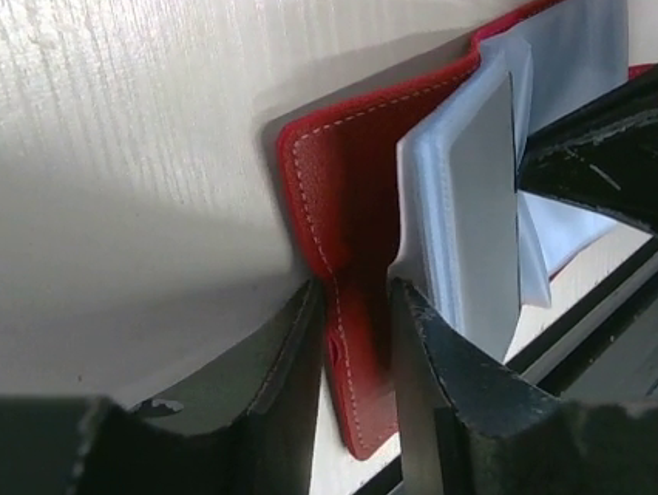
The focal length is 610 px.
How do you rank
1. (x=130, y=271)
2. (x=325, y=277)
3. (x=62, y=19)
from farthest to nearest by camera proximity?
1. (x=325, y=277)
2. (x=130, y=271)
3. (x=62, y=19)

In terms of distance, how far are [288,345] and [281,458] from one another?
0.060 feet

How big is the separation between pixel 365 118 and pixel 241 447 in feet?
0.308

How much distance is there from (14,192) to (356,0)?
0.269ft

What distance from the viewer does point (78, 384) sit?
0.120 metres

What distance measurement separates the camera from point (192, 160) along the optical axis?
0.122m

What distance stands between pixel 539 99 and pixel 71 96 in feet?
0.442

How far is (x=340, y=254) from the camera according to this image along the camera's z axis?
149mm

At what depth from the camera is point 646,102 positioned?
0.155 metres

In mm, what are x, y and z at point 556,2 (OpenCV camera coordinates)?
(70, -76, 182)

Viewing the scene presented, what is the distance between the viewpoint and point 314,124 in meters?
0.133

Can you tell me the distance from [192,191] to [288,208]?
0.080ft

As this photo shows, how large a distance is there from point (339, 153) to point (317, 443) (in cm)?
7.9

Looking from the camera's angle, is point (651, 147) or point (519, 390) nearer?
point (519, 390)

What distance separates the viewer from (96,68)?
0.105m

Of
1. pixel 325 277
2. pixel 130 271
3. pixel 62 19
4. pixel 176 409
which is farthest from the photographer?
pixel 325 277

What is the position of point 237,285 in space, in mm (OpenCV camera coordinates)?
(-20, 8, 138)

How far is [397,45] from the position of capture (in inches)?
5.84

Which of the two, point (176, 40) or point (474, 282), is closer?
point (176, 40)

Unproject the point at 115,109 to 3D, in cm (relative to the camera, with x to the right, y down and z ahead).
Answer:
(-3.8, -2.5, 10.9)

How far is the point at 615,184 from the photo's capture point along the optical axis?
0.167 m

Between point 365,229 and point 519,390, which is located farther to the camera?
point 365,229

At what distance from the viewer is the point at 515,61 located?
0.538 ft
